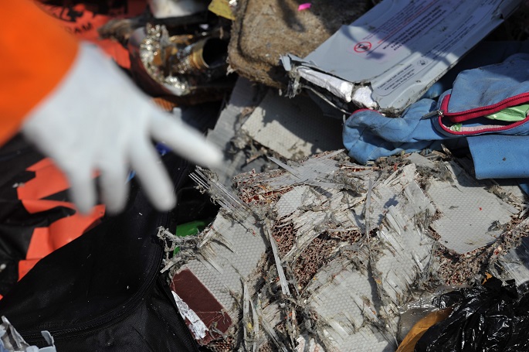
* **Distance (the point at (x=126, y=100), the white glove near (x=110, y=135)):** 37 millimeters.
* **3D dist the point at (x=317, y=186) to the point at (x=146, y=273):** 267 millimeters.
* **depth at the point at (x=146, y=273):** 1123 millimeters.
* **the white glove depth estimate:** 780 millimeters.
